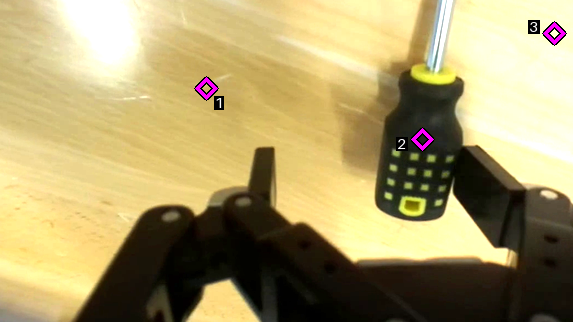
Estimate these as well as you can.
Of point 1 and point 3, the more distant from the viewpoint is point 1.
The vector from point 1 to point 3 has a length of 5.2 in.
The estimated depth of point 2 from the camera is 5.6 in.
